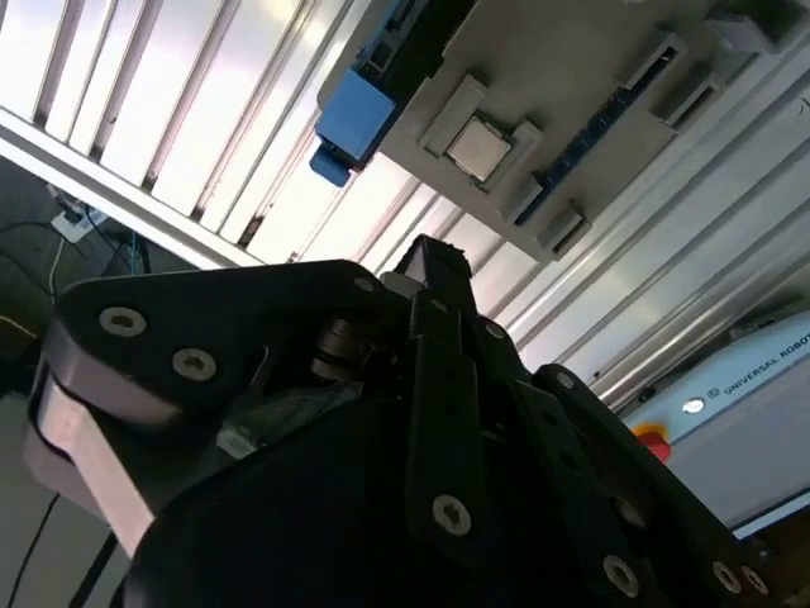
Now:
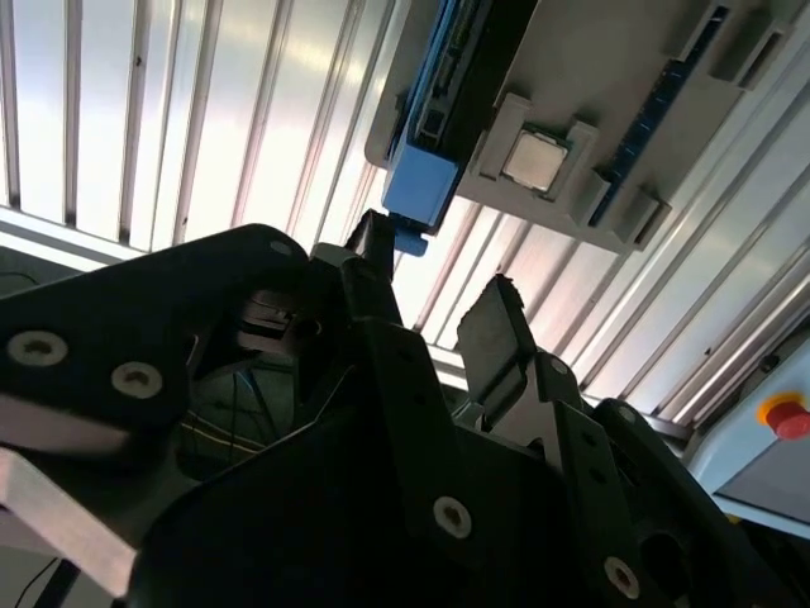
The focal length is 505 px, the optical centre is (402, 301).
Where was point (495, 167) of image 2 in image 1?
[440, 146]
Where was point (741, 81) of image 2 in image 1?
[673, 124]
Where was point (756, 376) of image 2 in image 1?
[633, 404]
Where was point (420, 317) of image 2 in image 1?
hidden
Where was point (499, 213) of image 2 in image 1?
[435, 193]
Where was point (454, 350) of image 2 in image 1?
hidden
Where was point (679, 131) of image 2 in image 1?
[613, 156]
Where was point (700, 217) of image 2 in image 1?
[616, 244]
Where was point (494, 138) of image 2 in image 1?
[445, 116]
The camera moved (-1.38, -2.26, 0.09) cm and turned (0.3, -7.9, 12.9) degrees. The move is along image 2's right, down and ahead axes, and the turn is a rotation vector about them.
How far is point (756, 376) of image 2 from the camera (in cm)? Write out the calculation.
Match in image 1: (633, 404)
Lens distortion: small
Without the rotation = (633, 404) rotated by (-0.3, 7.9, -12.9) degrees = (743, 348)
Disparity in y = 348 - 376 = -28 px
Pixels from centre = 348 - 301 = 47 px
Depth = (focal length × move down - pixels from centre × move ahead) / disparity = (505 × (-2.26) - 47 × 0.09) / (-28) = (-1141.3 - 4.23) / (-28) = -1145.53 / (-28) = 40.9 cm
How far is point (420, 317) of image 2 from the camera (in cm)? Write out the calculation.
Match in image 1: hidden, so can't triangulate
Depth ≈ 41.5 cm
